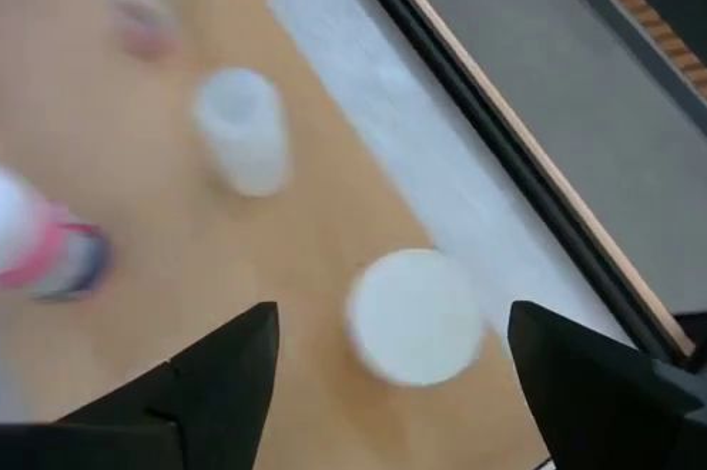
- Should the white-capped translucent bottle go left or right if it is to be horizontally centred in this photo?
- right
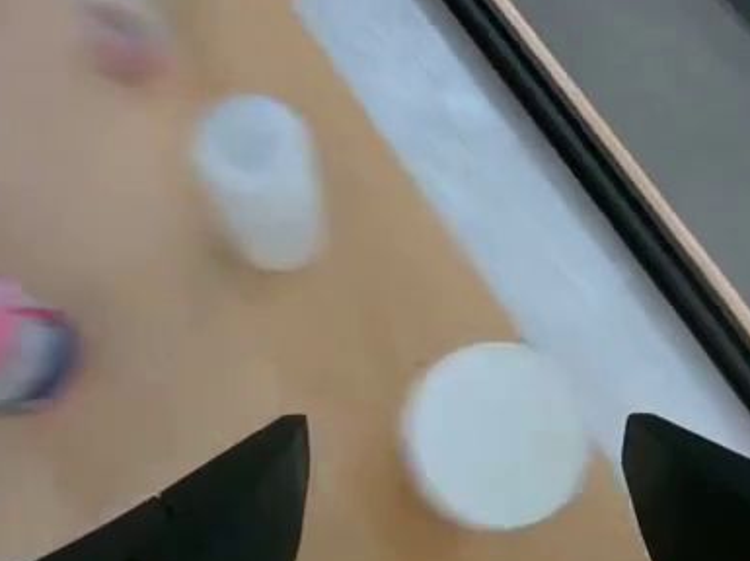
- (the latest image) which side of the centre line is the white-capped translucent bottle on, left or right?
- left
